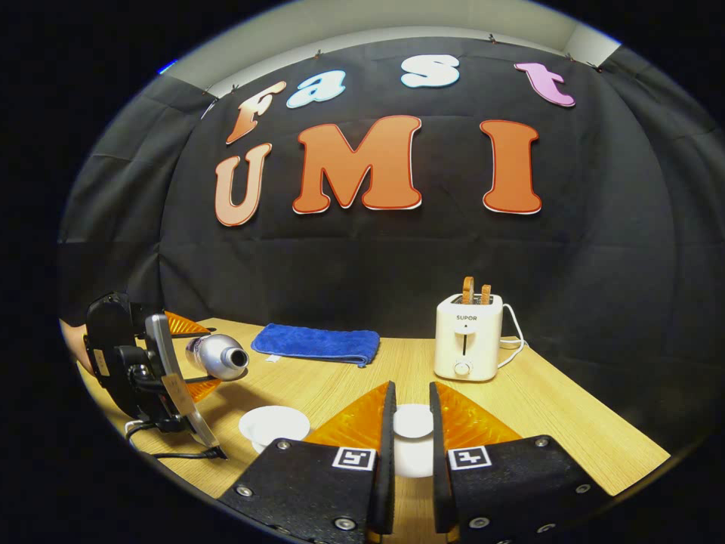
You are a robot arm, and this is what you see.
(1) Is the folded blue towel @ (316, 344) nearer the camera than the cream toaster @ (468, 338) is?
Solution: nope
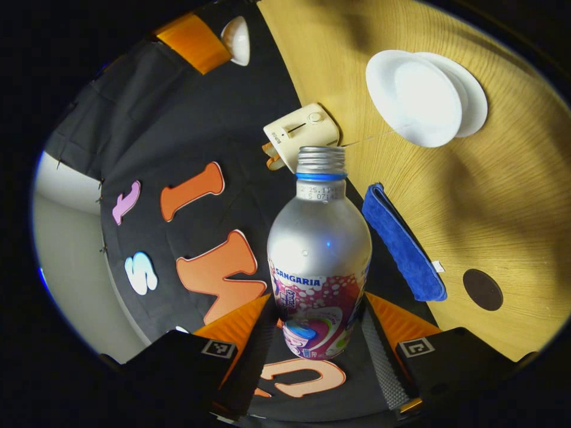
(2) Is the point at (376, 343) nearer the camera than the point at (347, 103) is?
Solution: yep
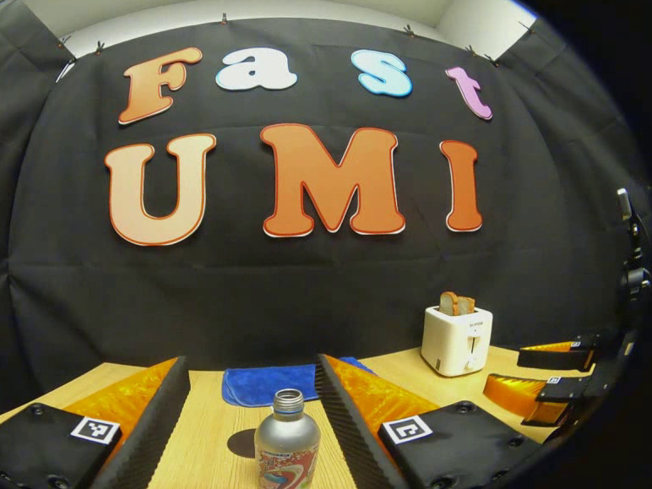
(3) Is the point at (195, 268) nearer the camera than the dark round coaster @ (243, 442) is?
Solution: nope
